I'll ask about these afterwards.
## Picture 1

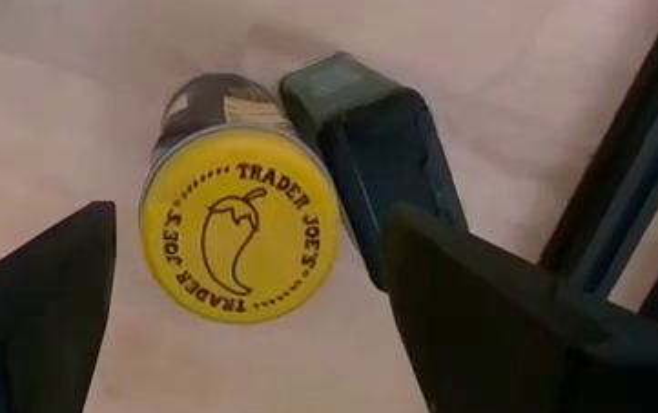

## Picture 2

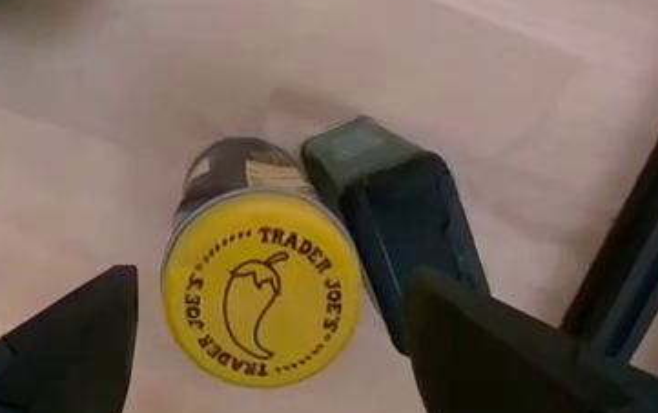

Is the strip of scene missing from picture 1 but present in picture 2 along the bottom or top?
top
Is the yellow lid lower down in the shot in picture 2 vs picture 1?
yes
